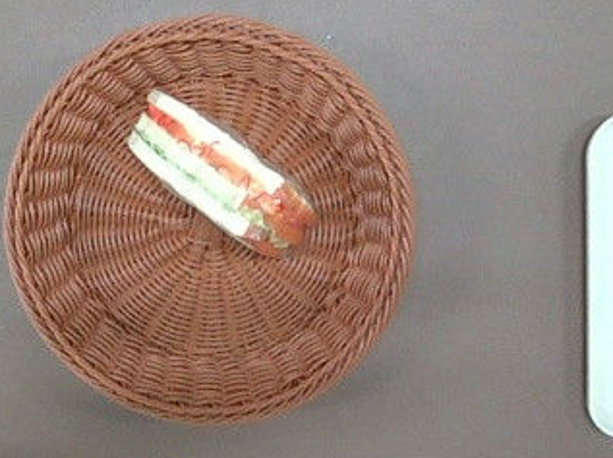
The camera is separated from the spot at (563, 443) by 25.0 in.
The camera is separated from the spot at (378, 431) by 24.4 in.
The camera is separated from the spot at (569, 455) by 25.0 in.
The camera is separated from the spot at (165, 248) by 22.6 in.
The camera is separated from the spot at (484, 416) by 24.6 in.
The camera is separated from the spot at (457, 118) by 23.4 in.
